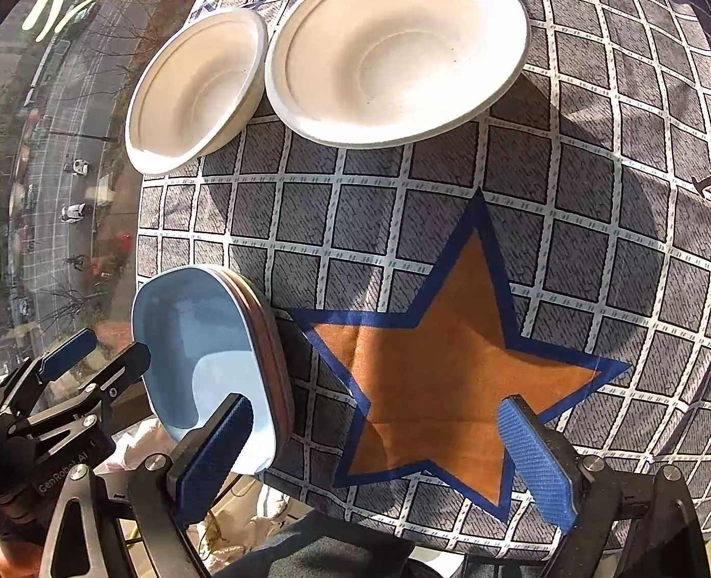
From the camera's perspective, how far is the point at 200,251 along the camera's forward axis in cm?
29.3

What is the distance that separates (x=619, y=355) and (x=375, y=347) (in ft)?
0.65

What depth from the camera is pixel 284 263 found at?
0.26 meters

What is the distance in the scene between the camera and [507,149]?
188mm

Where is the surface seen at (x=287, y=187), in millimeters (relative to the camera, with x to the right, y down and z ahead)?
(-58, -86, 252)

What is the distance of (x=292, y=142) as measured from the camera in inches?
9.66

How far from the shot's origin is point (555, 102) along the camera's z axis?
16.7 centimetres

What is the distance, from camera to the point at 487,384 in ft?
0.70

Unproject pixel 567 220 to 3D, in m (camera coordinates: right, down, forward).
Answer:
(0.148, -0.051, 0.180)

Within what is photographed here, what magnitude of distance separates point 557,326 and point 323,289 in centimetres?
18.3

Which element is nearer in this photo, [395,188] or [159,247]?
[395,188]

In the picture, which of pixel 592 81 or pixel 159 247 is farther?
pixel 159 247

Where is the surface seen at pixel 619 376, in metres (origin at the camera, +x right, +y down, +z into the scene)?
(0.205, 0.065, 0.173)

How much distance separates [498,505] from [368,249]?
25.8 centimetres

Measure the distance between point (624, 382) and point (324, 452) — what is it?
275 mm

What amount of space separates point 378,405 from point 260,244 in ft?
0.56

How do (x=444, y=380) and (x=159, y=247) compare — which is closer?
(x=444, y=380)

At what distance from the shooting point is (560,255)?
0.19 meters

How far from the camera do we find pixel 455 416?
223 mm

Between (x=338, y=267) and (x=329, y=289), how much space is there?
2.0 centimetres

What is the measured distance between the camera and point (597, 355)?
17.9cm
